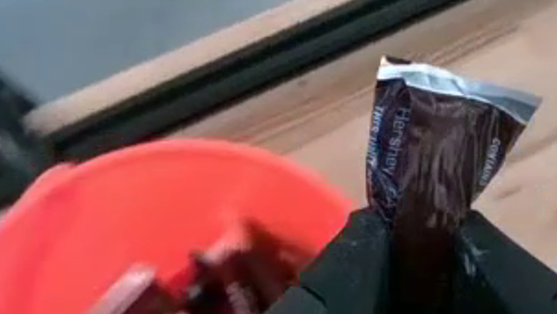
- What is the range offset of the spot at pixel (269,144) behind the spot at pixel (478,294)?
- Something like 9.4 inches.
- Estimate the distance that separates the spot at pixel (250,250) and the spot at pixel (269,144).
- Looks like 4.2 inches.
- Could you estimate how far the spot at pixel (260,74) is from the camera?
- I'd say 12.6 inches.
